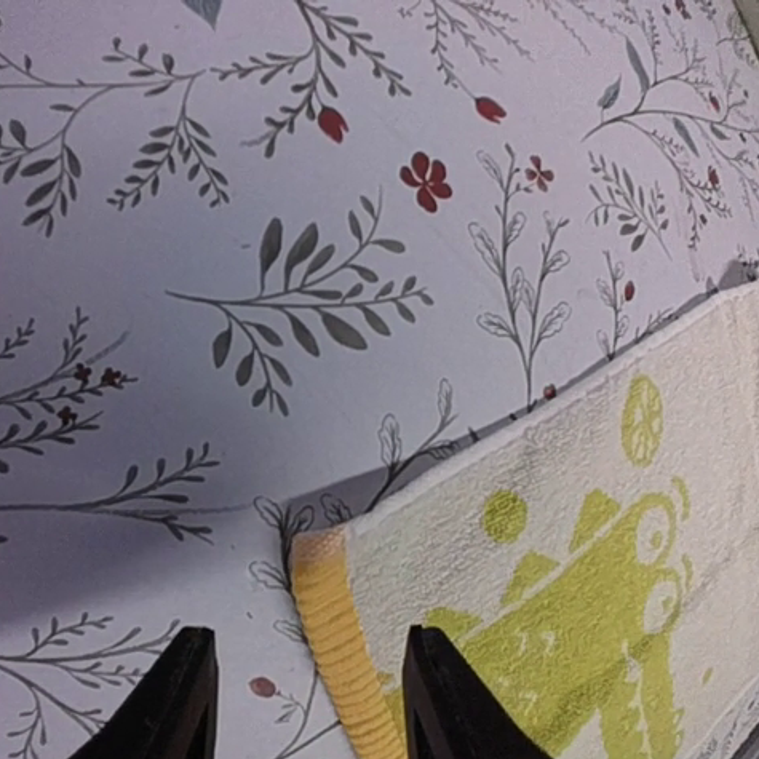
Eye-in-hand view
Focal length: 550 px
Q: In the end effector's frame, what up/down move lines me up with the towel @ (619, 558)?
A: 47 millimeters down
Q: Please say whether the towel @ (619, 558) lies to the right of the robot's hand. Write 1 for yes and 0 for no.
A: 1
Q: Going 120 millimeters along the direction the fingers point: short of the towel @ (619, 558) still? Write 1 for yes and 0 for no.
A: 0
